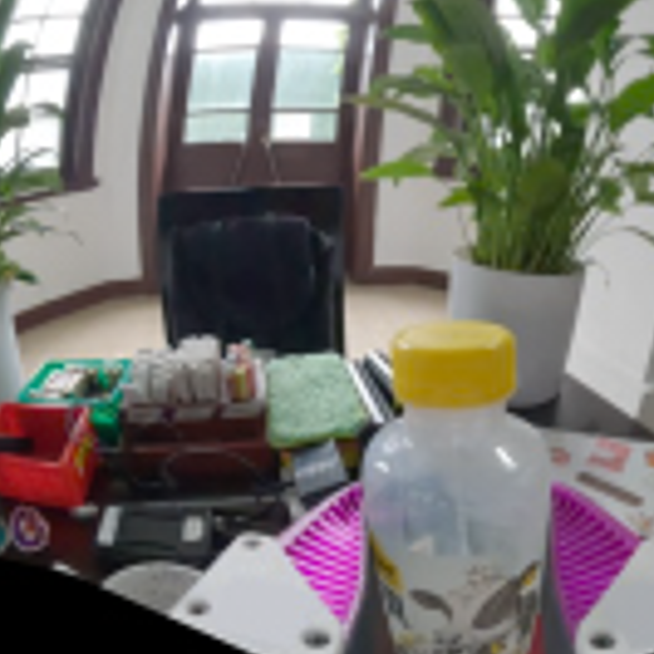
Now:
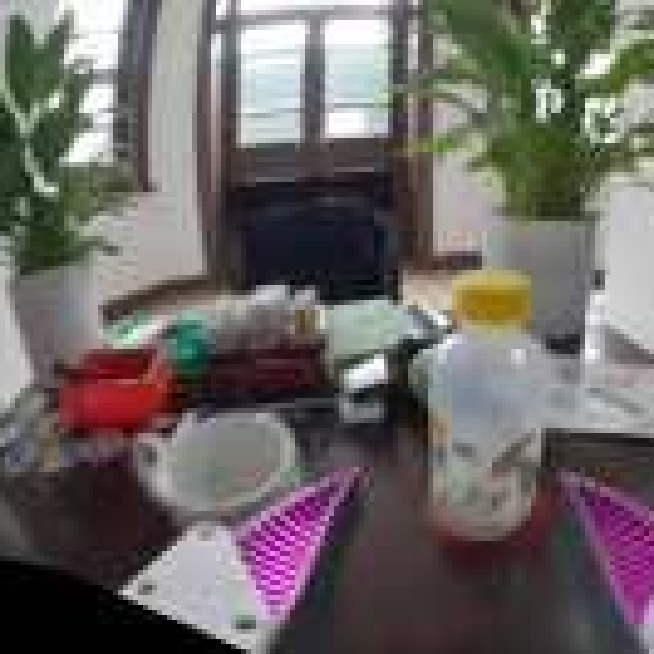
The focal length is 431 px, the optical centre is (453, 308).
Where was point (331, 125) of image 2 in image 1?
[278, 128]
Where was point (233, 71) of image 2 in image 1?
[186, 65]
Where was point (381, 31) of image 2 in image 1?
[337, 35]
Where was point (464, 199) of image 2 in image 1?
[411, 207]
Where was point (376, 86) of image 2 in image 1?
[326, 90]
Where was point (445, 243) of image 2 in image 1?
[386, 256]
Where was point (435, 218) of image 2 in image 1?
[377, 228]
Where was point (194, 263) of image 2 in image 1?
[131, 265]
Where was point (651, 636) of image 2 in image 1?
on the gripper
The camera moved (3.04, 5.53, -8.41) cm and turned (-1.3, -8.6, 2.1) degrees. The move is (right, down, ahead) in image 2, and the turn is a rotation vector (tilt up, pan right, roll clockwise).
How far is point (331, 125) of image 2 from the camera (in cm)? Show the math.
Same point in image 1: (278, 128)
Lens distortion: too large to triangulate
Depth by eye ≈ 316.0 cm
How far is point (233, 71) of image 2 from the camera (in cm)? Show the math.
Same point in image 1: (186, 65)
Lens distortion: too large to triangulate
Depth by eye ≈ 274.4 cm
